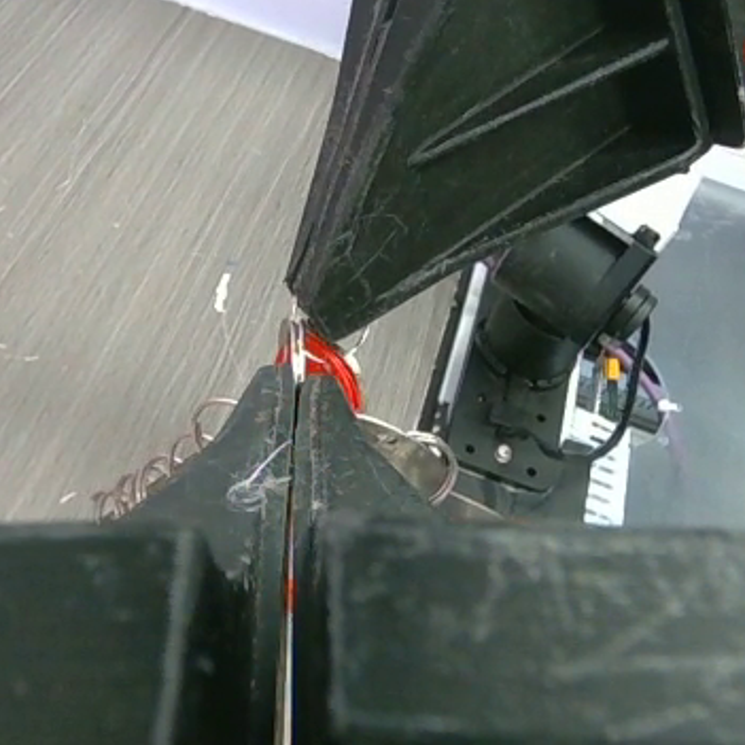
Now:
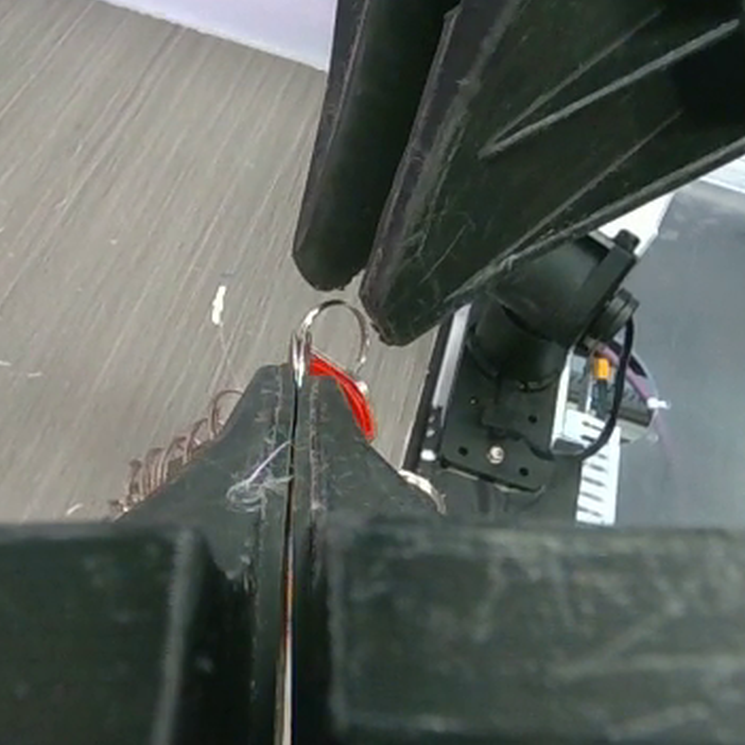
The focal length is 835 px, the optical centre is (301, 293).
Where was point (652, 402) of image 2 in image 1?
[663, 404]
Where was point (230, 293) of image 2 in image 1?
[234, 281]
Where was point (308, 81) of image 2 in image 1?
[319, 69]
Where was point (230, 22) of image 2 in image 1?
[240, 6]
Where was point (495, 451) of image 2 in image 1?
[503, 449]
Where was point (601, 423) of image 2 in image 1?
[612, 424]
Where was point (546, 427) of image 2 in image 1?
[555, 427]
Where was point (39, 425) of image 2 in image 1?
[34, 410]
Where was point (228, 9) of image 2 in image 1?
out of view
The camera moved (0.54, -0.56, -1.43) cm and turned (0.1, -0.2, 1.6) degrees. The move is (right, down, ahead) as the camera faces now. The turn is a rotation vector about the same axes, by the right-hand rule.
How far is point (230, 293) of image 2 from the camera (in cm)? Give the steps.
Match in image 1: (234, 281)
Lens distortion: small
With the camera's turn undone = (234, 281) rotated by (-0.1, 0.2, -1.6) degrees = (237, 284)
Shift in y = 284 − 293 = -9 px, too small to triangulate
Depth by eye ≈ 58.4 cm
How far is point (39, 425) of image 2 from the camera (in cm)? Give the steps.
Match in image 1: (34, 410)
Lens distortion: small
With the camera's turn undone = (34, 410) rotated by (-0.1, 0.2, -1.6) degrees = (41, 419)
Shift in y = 419 − 425 = -6 px, too small to triangulate
Depth by eye ≈ 50.6 cm
